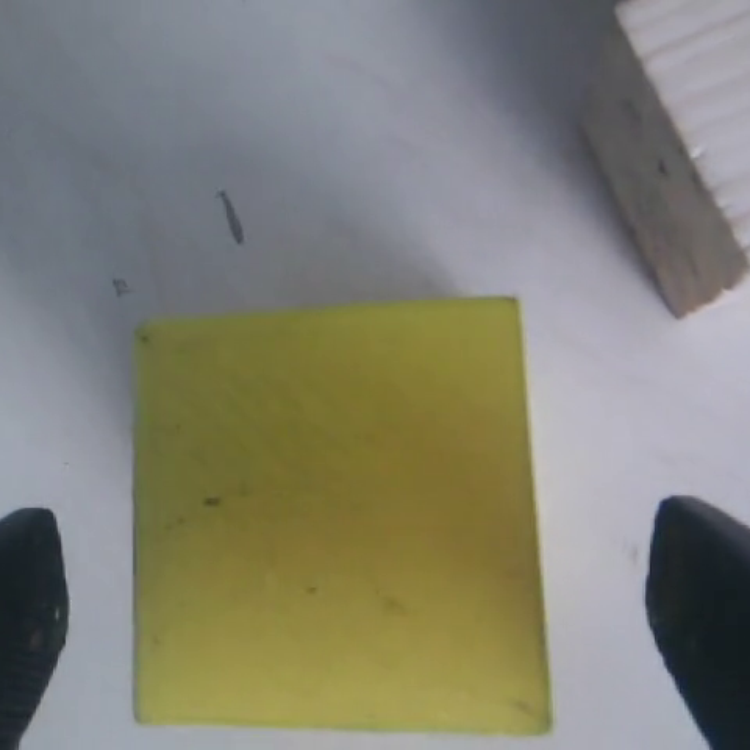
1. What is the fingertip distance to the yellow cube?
1.0cm
